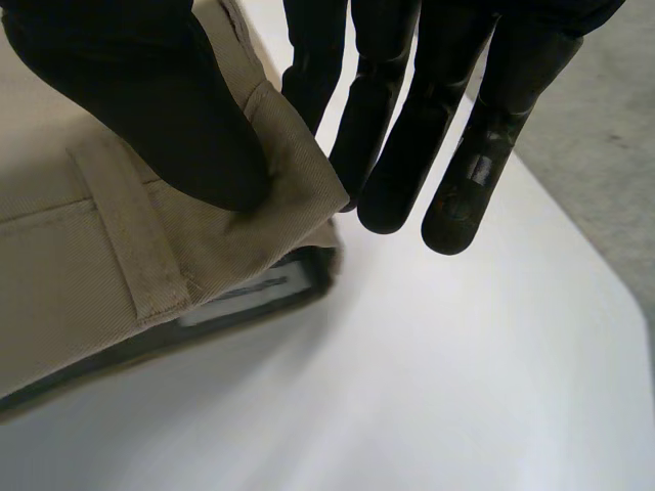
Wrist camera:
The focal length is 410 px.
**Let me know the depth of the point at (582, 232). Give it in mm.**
approximately 610mm

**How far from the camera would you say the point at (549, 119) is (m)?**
approximately 0.575m

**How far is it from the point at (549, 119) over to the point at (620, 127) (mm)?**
approximately 87mm

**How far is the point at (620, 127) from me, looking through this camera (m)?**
approximately 0.534m

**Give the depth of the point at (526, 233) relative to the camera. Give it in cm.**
approximately 50.2cm

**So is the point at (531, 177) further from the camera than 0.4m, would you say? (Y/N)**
Y

